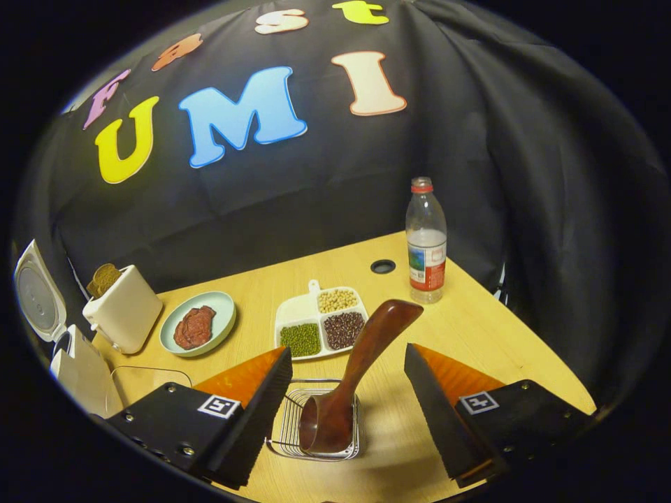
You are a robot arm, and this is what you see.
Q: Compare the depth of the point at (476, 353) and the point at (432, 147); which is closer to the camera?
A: The point at (476, 353).
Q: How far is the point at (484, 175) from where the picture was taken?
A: Around 503 mm.
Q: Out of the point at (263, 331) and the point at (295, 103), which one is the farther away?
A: The point at (295, 103).
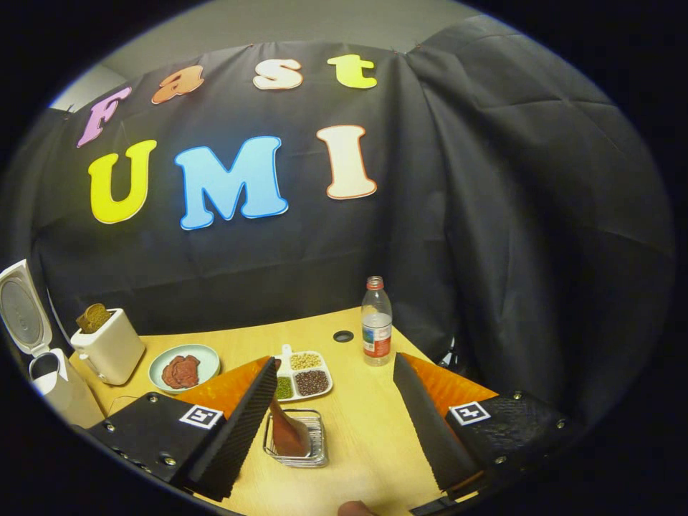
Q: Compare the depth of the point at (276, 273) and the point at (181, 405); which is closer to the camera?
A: The point at (181, 405).
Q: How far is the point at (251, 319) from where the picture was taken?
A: Around 704 mm.
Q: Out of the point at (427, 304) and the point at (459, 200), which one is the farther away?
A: The point at (427, 304).
